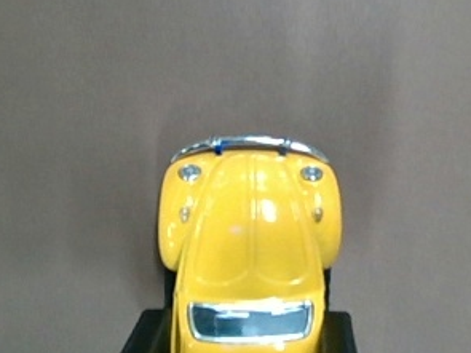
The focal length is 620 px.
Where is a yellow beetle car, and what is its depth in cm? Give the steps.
Pixel: (251, 208)
Edges: (173, 319), (323, 319)
Apparent size = 323 − 173 = 150 px
Real size ≈ 3.5 cm
Distance from the camera = focal length × real size / apparent size = 620 × 3.5 / 150 = 14.5 cm
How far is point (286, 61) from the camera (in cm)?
17.2
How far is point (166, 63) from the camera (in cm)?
16.9
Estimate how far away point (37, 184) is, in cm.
16.7
